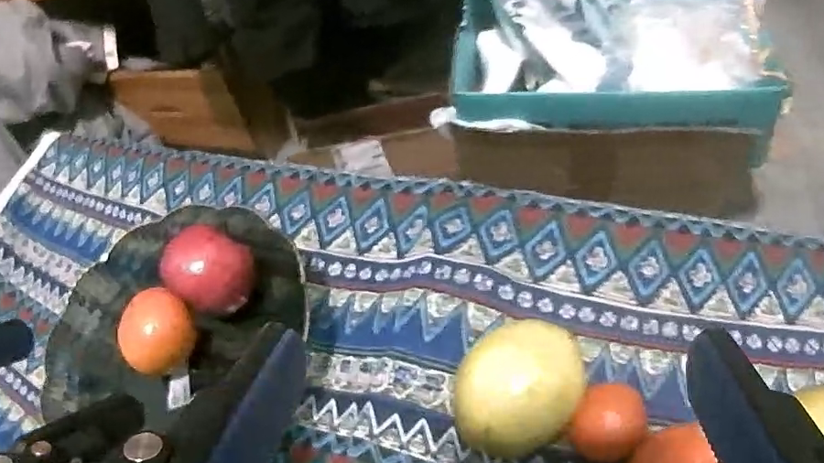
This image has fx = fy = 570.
Side to side, the width of the yellow pear at column 519, row 381 is about 6 centimetres.
The 3D distance between the yellow pear at column 519, row 381 and the teal crate at column 748, row 108 comes to 40 centimetres.
